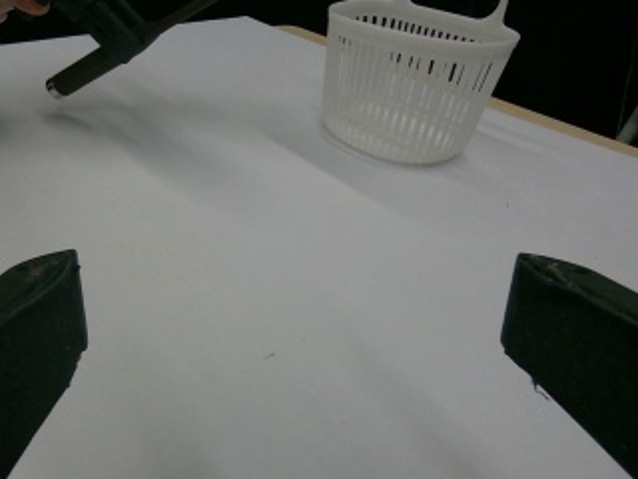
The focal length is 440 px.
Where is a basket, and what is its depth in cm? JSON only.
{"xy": [417, 56], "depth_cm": 28.9}
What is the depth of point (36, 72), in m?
0.464
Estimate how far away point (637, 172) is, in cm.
35.4
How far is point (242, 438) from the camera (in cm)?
16.6
